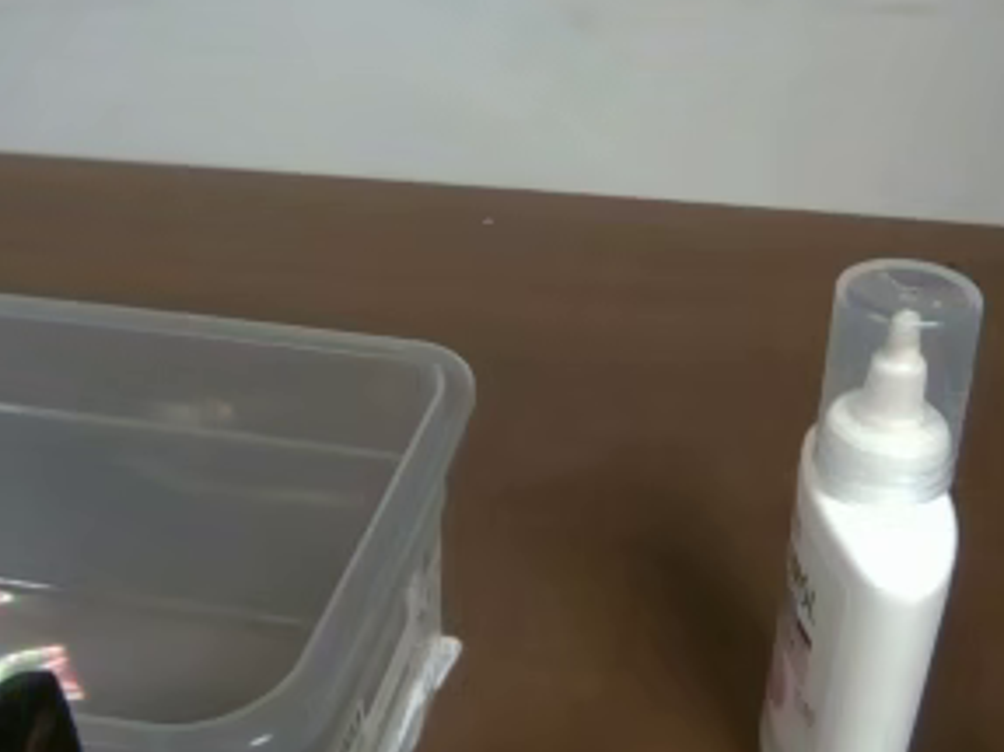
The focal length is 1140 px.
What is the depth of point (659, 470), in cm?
41.5
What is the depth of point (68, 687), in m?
0.311
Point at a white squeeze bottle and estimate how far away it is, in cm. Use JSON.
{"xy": [872, 515], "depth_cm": 23.7}
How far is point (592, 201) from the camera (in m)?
0.628
